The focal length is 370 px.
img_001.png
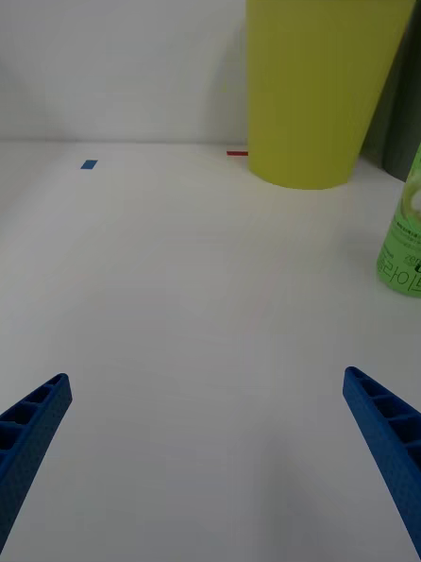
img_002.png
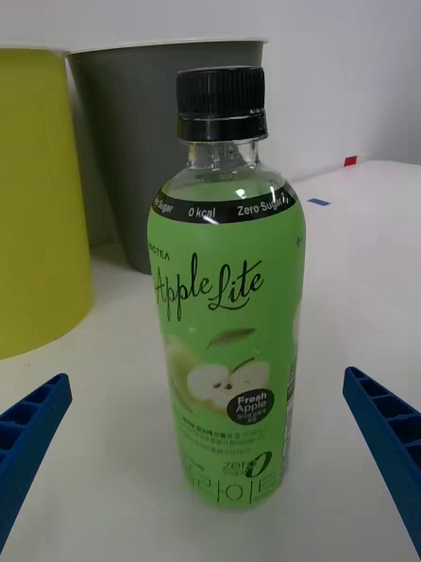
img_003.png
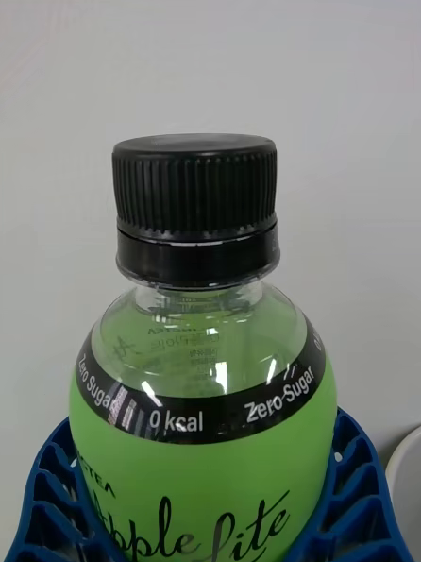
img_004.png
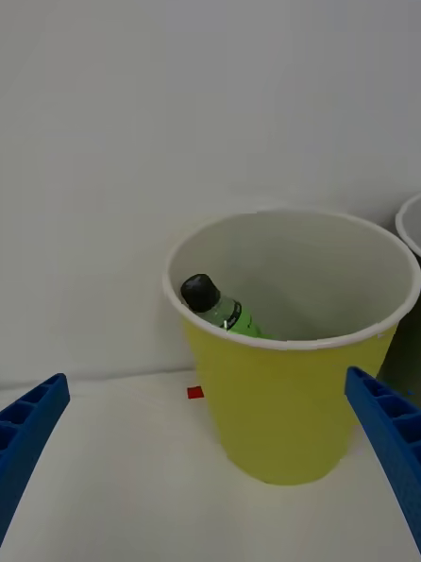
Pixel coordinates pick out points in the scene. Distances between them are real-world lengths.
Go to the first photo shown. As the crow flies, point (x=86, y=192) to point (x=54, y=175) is 3.3 in.
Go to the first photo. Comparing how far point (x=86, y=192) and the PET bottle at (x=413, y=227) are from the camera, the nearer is the PET bottle at (x=413, y=227).
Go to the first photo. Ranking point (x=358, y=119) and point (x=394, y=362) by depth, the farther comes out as point (x=358, y=119).
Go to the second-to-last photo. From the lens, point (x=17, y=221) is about 7.4 in away.
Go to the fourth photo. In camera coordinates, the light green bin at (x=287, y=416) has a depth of 12.0 in.
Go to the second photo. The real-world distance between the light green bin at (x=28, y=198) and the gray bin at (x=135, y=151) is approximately 4.5 in.
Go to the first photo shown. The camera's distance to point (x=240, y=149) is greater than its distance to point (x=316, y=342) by 13.0 in.
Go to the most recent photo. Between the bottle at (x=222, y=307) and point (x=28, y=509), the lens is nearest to the bottle at (x=222, y=307).
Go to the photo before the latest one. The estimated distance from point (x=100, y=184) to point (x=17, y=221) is 1.8 in.
